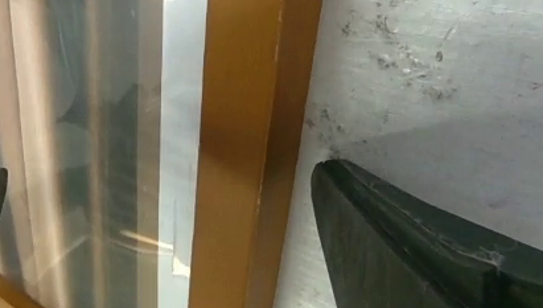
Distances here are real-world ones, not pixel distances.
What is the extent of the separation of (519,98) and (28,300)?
0.235 meters

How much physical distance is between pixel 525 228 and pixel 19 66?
168 millimetres

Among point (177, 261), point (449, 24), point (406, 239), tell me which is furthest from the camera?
point (177, 261)

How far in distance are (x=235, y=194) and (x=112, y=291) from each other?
0.099 meters

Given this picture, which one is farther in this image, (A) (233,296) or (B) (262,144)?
(A) (233,296)

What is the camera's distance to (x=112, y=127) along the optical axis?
18.7 centimetres

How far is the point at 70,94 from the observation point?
0.192m

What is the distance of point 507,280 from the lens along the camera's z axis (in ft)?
0.252

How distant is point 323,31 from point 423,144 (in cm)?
3.5

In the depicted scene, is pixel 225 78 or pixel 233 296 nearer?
pixel 225 78

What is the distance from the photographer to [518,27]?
0.121m

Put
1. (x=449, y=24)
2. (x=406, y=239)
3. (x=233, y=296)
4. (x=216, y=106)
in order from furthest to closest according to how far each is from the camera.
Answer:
(x=233, y=296)
(x=216, y=106)
(x=449, y=24)
(x=406, y=239)

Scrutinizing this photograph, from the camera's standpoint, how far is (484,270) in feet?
0.270

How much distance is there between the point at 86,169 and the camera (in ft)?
0.671

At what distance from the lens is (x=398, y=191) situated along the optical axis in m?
0.120

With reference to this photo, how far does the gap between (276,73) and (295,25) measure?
0.038 ft

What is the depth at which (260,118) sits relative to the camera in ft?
0.468

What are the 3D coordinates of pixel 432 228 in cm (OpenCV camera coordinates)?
(2.6, 1.2, 10.1)

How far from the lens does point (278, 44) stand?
13.1cm

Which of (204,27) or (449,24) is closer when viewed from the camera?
(449,24)

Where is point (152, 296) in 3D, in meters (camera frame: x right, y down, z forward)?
(-0.045, 0.053, 0.216)

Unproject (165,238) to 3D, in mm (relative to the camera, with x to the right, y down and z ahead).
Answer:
(-37, 29, 198)
